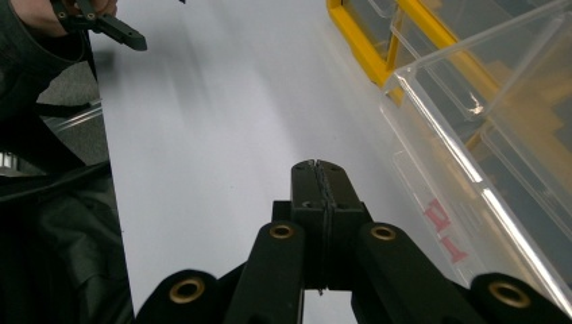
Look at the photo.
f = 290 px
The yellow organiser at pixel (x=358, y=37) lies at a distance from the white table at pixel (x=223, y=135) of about 7.9 inches.
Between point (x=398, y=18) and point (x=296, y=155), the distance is 6.4 inches.
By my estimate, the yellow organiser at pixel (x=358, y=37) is 13.8 inches from the camera.
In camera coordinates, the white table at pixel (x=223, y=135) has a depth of 13.9 inches.
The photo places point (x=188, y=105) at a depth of 15.0 inches.
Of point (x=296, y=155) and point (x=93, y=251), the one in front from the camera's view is point (x=296, y=155).
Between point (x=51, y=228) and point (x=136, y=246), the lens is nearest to point (x=136, y=246).
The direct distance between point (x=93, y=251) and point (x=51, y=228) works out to 2.6 inches.
